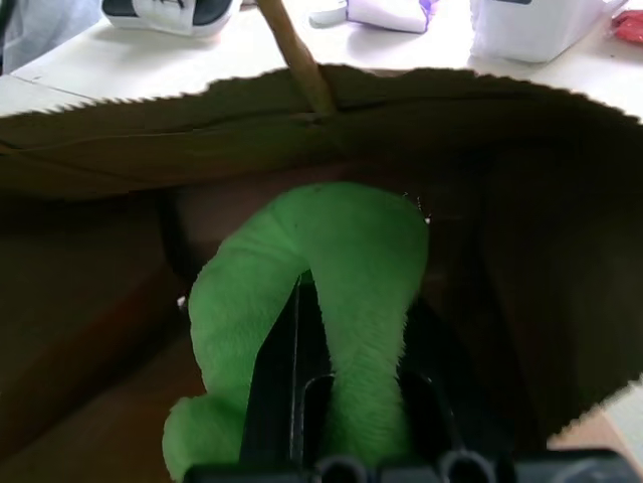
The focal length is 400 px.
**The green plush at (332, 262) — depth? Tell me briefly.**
The green plush at (332, 262) lies at roughly 7.3 centimeters from the camera.

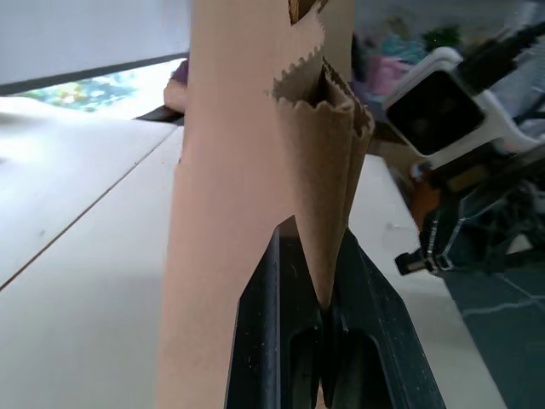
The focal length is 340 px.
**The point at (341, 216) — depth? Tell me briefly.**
The point at (341, 216) lies at roughly 6.2 centimeters from the camera.

